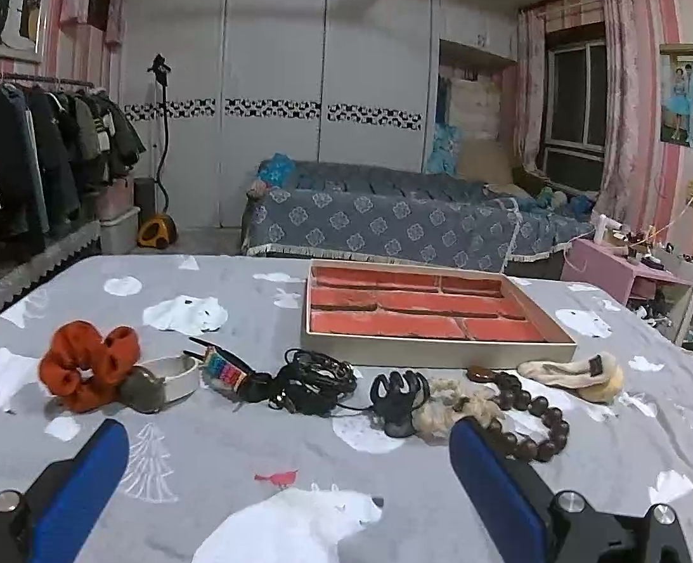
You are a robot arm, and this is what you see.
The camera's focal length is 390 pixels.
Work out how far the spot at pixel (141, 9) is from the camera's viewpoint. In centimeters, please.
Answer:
about 267 cm
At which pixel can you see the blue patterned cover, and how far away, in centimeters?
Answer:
(387, 219), 174 cm
